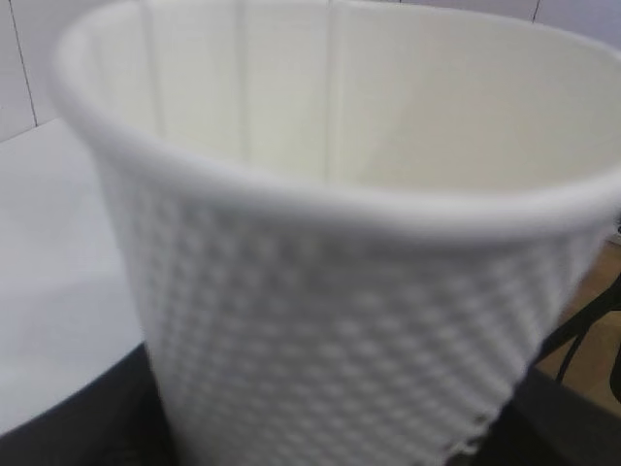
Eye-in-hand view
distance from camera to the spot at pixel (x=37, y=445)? About 6.0 centimetres.
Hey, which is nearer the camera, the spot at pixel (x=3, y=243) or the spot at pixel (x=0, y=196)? The spot at pixel (x=3, y=243).
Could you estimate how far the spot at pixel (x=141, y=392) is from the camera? About 7.3 centimetres.
